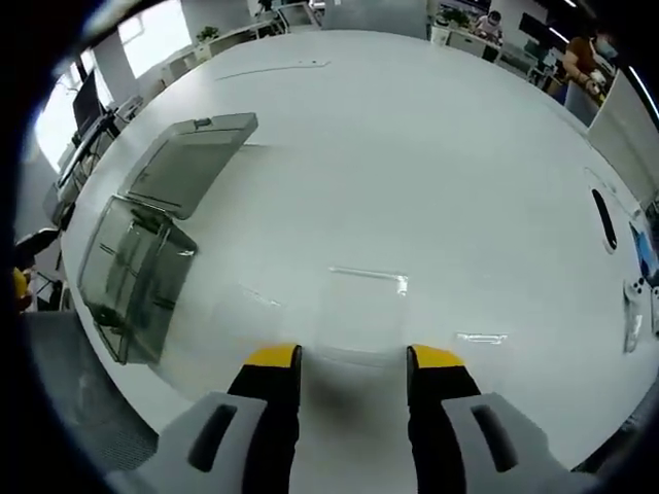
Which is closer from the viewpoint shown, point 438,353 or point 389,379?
point 438,353

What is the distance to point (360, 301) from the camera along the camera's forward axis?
0.134 metres

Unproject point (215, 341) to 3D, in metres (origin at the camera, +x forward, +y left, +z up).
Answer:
(0.122, 0.091, -0.063)

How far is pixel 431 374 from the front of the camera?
73 mm

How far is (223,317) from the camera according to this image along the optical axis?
0.422 feet

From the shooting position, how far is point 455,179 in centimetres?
17.4

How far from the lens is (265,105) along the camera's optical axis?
0.779ft

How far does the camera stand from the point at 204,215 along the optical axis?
164 mm

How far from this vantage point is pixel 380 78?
0.269 m

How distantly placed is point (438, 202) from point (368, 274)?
0.278 feet

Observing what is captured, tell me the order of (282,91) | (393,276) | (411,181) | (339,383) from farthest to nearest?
(282,91)
(411,181)
(393,276)
(339,383)

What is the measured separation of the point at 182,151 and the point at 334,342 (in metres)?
0.247

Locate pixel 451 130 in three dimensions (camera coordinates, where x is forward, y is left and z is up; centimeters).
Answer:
(20.7, -12.4, 14.3)

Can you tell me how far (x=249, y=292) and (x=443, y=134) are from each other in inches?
9.72

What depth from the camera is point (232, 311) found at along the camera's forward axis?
0.429ft

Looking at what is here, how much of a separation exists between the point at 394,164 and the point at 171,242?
19.2cm

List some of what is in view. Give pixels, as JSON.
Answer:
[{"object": "clear divider", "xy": [360, 310]}]

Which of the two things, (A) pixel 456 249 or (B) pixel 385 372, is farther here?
(A) pixel 456 249
